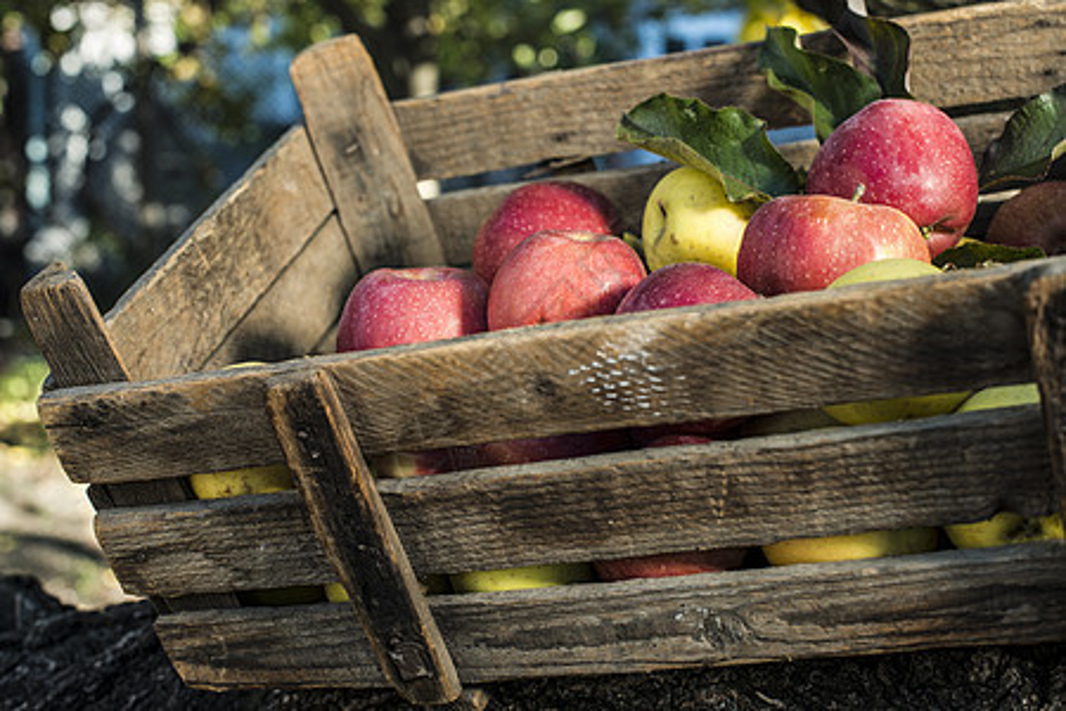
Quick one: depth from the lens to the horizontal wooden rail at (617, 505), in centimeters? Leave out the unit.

71.3

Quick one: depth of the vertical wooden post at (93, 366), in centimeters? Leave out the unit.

76.5

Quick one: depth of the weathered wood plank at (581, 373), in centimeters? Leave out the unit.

69.0

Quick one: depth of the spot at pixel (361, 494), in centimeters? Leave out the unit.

71.7

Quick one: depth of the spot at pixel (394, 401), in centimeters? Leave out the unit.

70.9

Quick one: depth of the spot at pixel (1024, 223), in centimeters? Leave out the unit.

87.8

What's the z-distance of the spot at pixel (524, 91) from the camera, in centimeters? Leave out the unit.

101.4

